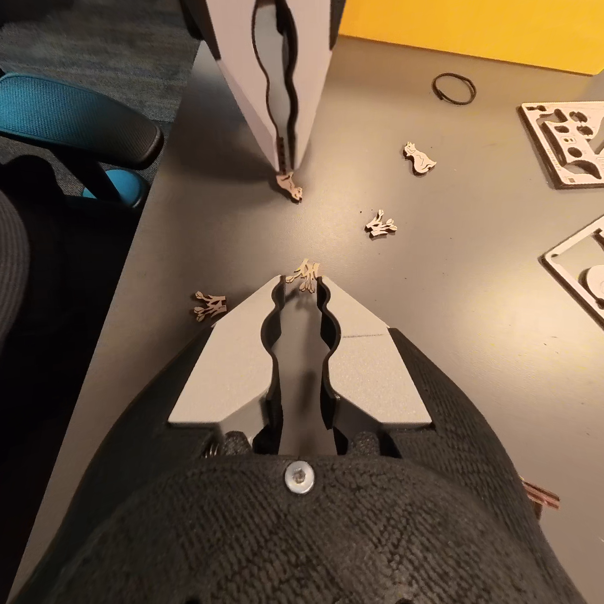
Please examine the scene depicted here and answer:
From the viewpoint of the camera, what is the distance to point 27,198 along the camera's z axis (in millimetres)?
262

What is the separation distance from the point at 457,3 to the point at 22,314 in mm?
439

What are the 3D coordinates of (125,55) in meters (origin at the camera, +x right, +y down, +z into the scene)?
(-0.834, -1.167, 1.200)

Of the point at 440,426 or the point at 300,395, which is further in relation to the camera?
the point at 300,395

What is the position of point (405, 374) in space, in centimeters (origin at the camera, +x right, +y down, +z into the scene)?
(3.1, 2.2, 7.7)

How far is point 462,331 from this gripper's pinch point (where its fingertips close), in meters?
0.11

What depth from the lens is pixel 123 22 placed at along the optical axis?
1271mm

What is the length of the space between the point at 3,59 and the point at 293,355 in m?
2.04

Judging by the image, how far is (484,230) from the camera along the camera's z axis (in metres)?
0.18

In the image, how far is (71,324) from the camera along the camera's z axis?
23.7cm

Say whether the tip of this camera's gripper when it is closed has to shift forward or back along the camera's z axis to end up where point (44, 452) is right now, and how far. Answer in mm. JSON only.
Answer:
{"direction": "forward", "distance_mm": 62}

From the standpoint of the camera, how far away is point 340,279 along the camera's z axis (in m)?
0.17

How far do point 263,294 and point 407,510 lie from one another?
0.292 feet

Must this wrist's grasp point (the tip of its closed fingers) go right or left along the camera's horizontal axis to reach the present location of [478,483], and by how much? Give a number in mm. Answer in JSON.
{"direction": "right", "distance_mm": 37}

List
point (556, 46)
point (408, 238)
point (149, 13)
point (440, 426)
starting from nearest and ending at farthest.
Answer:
point (440, 426) < point (408, 238) < point (556, 46) < point (149, 13)

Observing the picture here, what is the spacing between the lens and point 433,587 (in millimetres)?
38

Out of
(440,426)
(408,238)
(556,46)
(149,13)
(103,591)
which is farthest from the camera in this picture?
(149,13)

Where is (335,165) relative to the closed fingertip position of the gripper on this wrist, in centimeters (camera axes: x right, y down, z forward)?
(2.6, -9.3, 4.5)

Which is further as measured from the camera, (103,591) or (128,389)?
(128,389)

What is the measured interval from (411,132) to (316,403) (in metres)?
0.23

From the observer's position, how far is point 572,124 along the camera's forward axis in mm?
214

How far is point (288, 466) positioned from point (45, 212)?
1.175 ft

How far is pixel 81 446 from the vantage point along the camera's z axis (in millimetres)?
133

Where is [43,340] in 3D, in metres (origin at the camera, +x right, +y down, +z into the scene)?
(-0.223, 0.033, 0.219)

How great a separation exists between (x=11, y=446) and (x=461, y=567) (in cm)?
32.3

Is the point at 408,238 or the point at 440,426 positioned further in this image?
the point at 408,238

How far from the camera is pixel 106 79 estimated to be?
1.15m
